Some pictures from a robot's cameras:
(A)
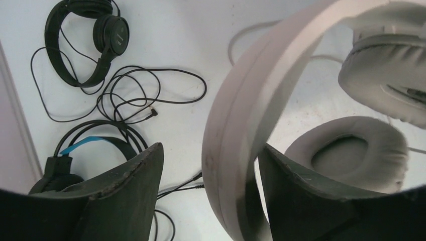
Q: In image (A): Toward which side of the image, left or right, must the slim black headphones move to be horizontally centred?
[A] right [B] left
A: A
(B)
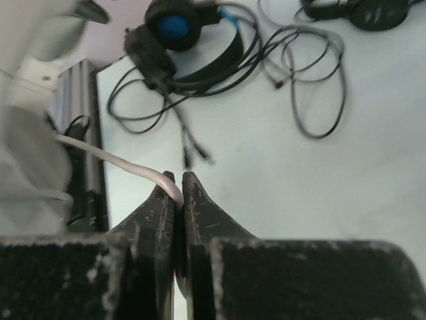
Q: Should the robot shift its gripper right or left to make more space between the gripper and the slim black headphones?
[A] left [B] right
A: A
